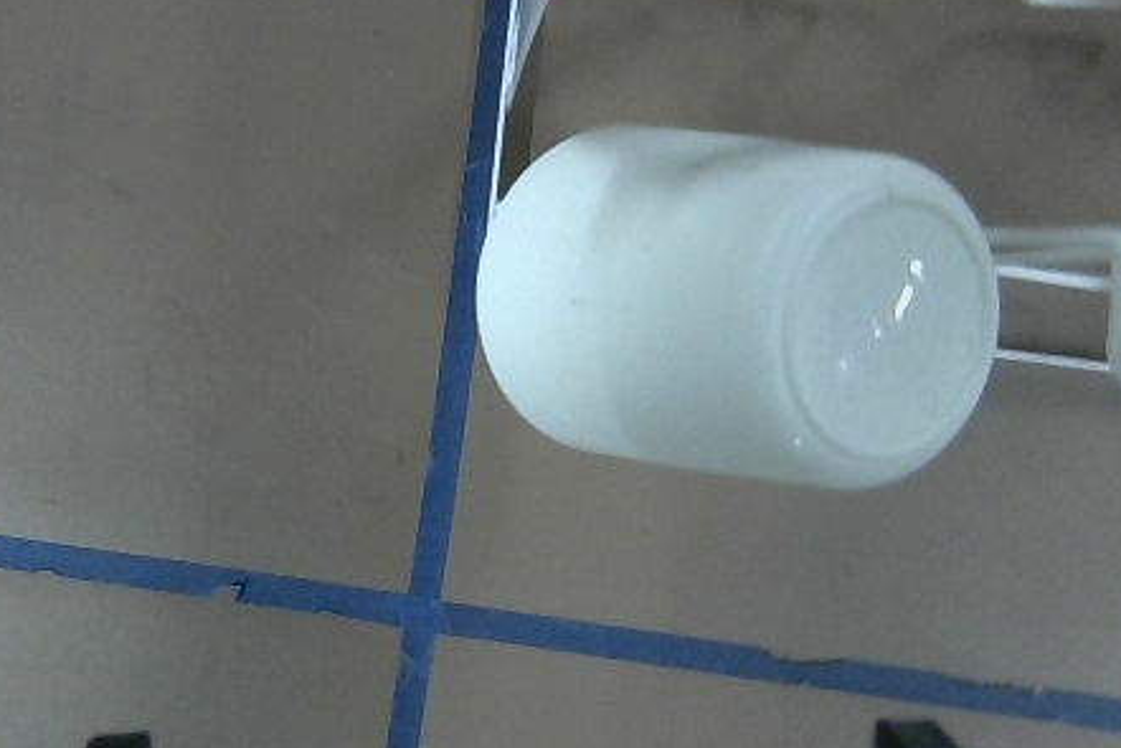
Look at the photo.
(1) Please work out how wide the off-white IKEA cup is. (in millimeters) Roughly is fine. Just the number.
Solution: 60
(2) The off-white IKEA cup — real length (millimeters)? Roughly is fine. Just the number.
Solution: 100
